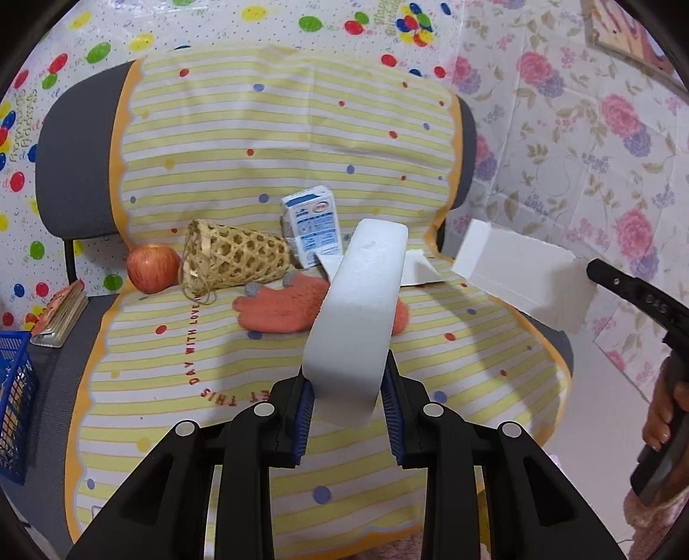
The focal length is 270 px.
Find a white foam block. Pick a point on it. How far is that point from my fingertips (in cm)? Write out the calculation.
Where the fingertips would meet: at (346, 362), depth: about 13.1 cm
White foam block: at (345, 353), depth: about 9.4 cm
Ahead = object depth - fingertip depth = 9.4 - 13.1 = -3.7 cm
Right of the fingertips: about 0.0 cm
Down from the fingertips: about -1.3 cm
Total distance = sqrt(ahead^2 + right^2 + down^2) = sqrt((-3.7)^2 + 0.0^2 + (-1.3)^2) = 3.9 cm
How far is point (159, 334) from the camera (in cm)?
23.3
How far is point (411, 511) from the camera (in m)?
0.147
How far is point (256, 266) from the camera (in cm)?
31.5
